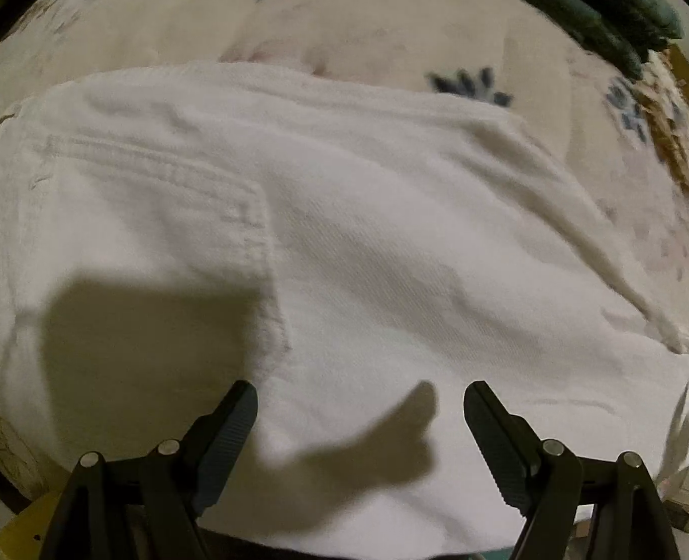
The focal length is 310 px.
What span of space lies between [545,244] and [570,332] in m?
0.047

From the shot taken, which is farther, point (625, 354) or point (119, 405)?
point (625, 354)

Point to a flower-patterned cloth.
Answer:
[306, 22]

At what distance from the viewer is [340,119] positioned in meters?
0.121

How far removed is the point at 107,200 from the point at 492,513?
247mm

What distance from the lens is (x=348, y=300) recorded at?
11.5 cm

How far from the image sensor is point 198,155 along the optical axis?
0.110m

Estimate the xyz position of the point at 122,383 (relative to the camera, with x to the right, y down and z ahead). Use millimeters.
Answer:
(-94, 41, 99)

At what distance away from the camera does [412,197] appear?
0.120 m

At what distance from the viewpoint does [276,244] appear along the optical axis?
0.372 ft

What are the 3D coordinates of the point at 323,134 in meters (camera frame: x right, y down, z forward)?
(-0.009, -0.061, 0.119)

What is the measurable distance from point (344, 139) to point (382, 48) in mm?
67

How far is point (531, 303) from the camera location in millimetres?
120

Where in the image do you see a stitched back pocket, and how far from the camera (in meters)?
(155, 198), 0.107 meters

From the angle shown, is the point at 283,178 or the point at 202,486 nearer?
the point at 202,486

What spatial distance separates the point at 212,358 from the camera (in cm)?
10.8

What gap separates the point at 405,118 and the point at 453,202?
1.74 inches

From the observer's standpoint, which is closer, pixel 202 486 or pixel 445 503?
pixel 202 486

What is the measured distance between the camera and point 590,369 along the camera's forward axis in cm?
13.1
